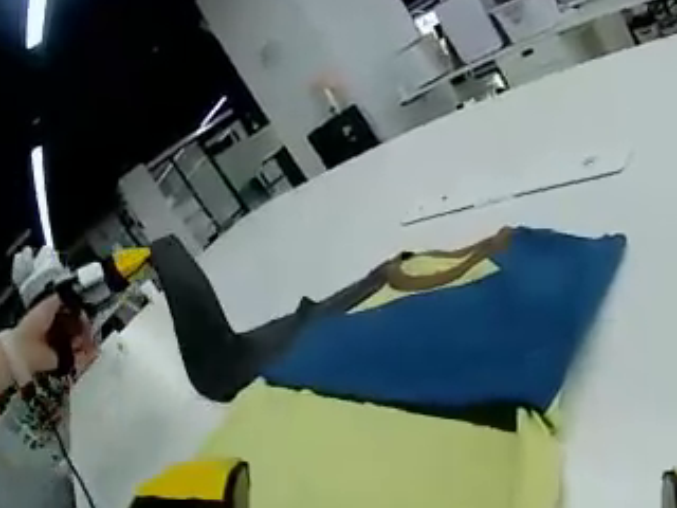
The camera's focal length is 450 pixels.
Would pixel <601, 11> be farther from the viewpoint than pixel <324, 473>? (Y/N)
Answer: Y.
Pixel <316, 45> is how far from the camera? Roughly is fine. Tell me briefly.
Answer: 275 centimeters, roughly.
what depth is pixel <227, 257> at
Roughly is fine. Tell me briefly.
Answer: 131 centimeters or so.
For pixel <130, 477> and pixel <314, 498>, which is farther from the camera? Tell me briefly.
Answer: It would be pixel <130, 477>.
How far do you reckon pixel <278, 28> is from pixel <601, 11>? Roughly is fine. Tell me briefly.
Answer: Just about 210 centimeters.
